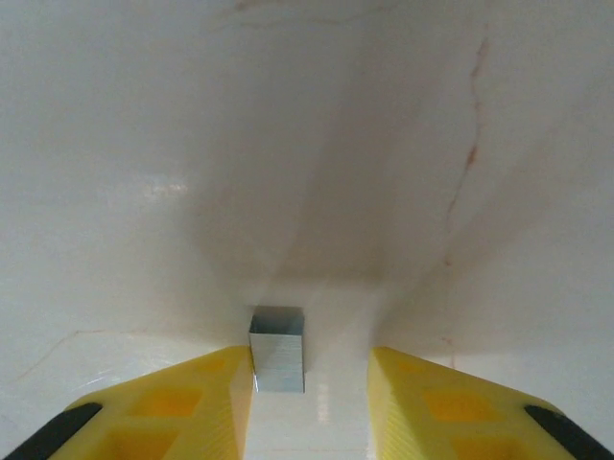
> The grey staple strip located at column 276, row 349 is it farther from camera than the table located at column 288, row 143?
Yep.
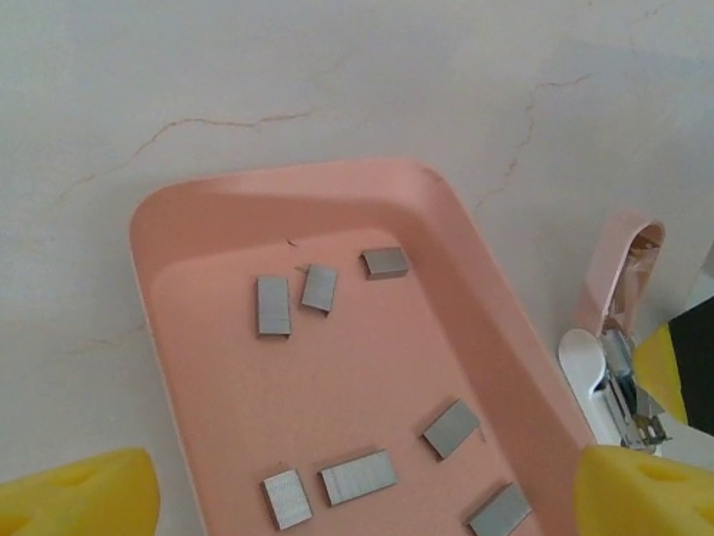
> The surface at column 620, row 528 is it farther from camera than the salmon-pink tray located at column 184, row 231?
Nope.
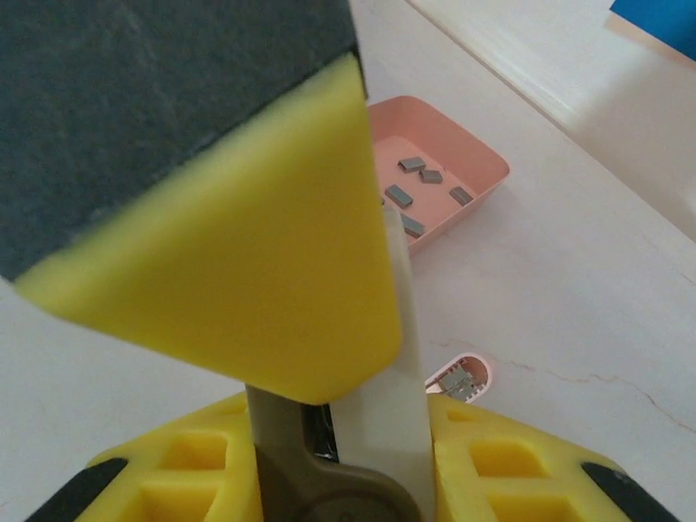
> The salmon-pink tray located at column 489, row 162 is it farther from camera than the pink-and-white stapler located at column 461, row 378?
Yep.
